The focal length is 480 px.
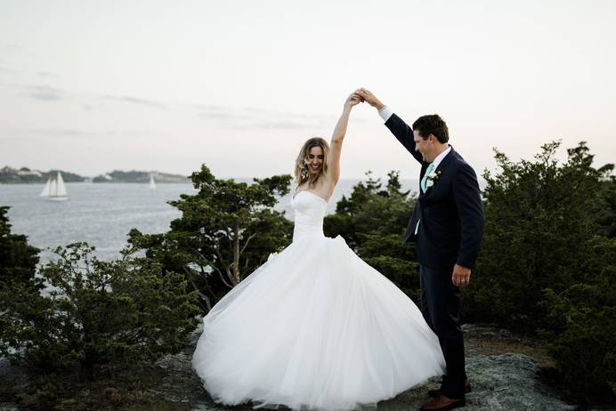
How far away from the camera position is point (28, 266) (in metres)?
15.0

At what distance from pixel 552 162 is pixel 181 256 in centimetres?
916

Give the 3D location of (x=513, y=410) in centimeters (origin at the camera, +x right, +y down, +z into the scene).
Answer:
(210, 210, 481)

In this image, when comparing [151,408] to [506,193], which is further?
[506,193]

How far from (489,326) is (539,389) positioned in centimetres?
368

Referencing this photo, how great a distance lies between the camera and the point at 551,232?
26.3ft

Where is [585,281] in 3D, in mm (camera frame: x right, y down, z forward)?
(4576, 1258, 7676)

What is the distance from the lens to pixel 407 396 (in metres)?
5.24

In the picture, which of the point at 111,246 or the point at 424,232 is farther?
the point at 111,246

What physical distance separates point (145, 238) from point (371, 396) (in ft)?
30.1

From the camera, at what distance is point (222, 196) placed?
1328 centimetres

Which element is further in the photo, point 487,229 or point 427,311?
point 487,229

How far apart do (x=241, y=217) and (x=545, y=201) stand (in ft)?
24.3

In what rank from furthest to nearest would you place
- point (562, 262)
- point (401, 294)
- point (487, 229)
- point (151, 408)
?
1. point (487, 229)
2. point (562, 262)
3. point (401, 294)
4. point (151, 408)

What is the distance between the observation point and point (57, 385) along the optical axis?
17.6ft

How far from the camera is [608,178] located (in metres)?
22.1

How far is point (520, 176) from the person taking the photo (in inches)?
371

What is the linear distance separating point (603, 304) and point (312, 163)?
4.15 meters

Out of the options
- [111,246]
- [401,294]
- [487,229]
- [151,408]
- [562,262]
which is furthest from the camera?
[111,246]

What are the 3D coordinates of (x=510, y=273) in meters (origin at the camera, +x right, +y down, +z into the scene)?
(3.53, 1.19, 8.19)

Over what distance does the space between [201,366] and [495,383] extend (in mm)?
3339

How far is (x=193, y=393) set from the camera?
17.6 ft

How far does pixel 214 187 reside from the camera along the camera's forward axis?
43.3ft
